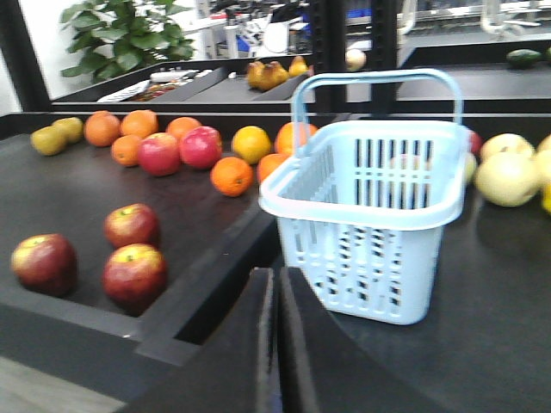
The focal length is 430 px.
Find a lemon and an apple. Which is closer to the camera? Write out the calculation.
Lemon: pixel (48, 139), depth: about 117.4 cm
Apple: pixel (134, 279), depth: about 50.1 cm
Comparison: 50.1 < 117.4
Closer to the camera: apple
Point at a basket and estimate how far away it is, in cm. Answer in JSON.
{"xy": [364, 198], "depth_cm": 67.2}
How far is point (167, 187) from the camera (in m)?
0.898
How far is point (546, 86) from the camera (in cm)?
120.4
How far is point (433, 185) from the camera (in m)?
0.617
